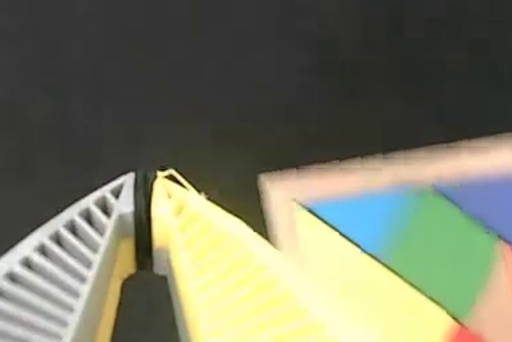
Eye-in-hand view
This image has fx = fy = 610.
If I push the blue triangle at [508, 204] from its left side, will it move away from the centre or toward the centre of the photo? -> away from the centre
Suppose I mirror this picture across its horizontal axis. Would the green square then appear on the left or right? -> right
